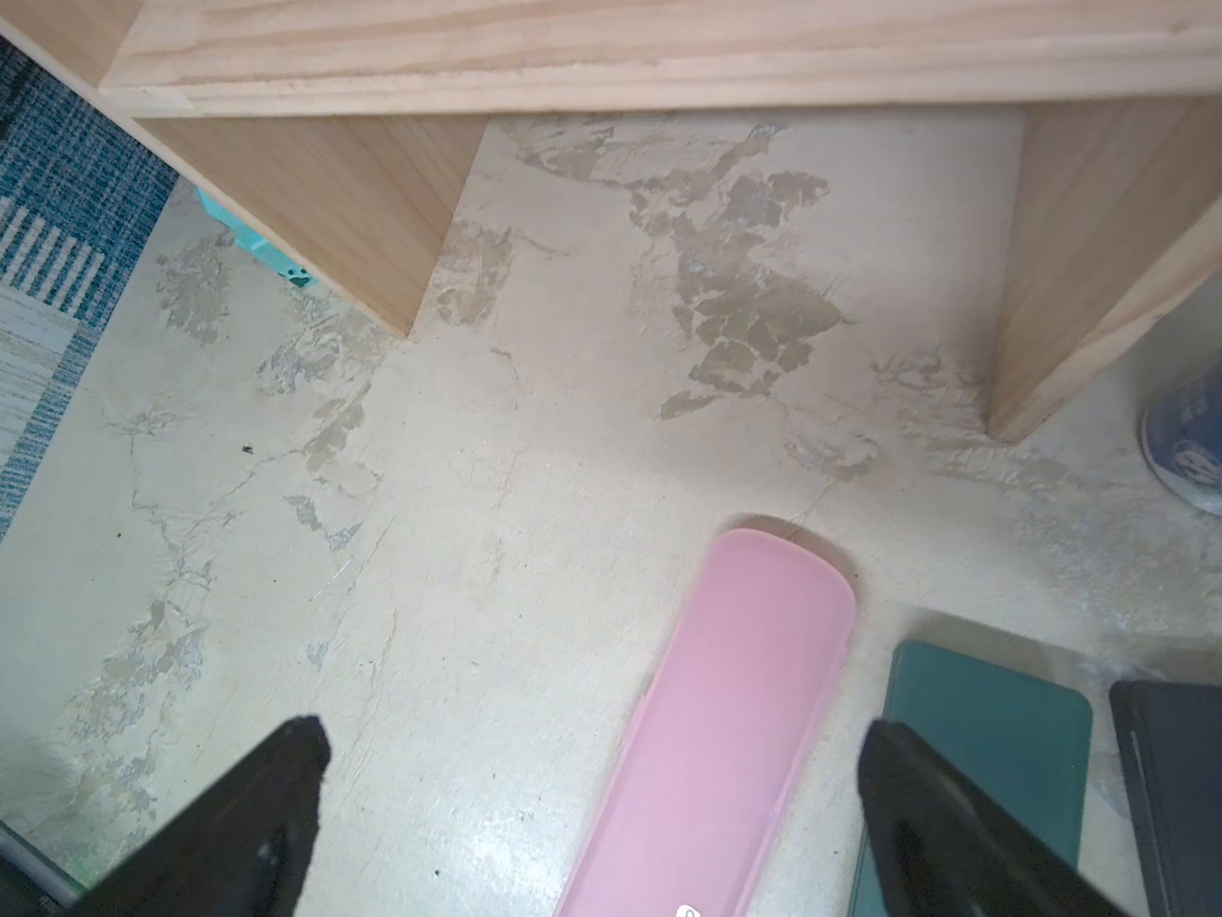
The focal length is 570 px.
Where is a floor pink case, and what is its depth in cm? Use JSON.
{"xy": [727, 718], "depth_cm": 28.7}
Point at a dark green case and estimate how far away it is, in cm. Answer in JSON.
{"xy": [1007, 722], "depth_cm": 23.8}
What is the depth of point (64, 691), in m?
0.430
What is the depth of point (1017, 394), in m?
0.252
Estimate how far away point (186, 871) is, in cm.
6.5
